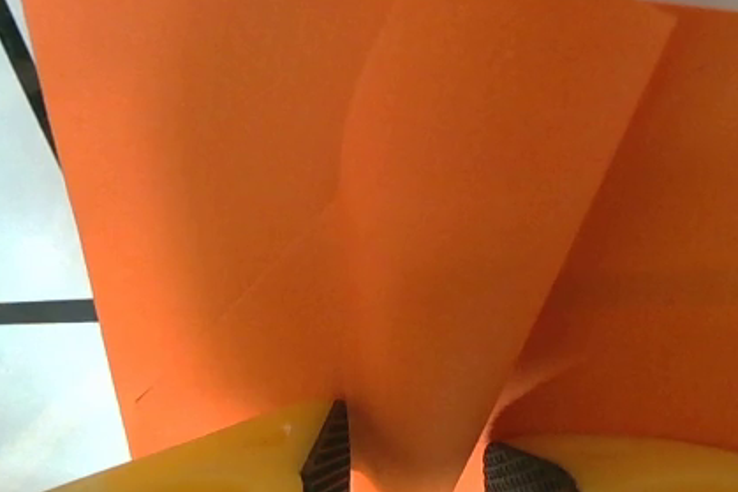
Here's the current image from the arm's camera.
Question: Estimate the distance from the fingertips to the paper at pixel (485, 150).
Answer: The gap is 4.4 cm.

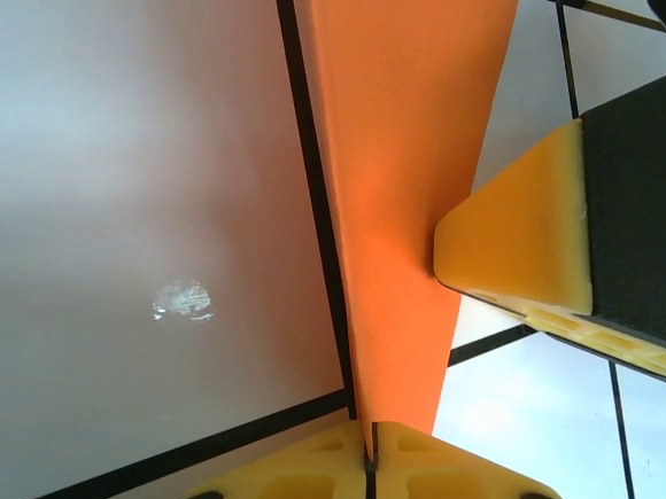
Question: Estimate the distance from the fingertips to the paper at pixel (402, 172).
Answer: The gap is 6.1 cm.

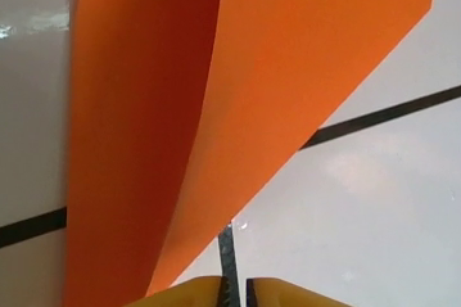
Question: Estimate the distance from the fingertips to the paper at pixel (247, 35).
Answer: The gap is 5.4 cm.

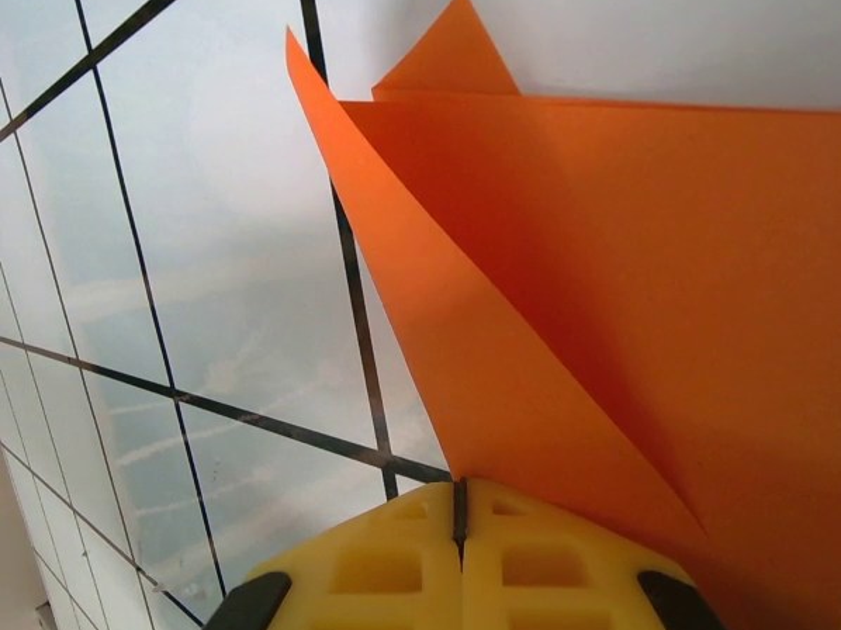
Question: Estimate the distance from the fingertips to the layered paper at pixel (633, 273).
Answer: The gap is 5.0 cm.

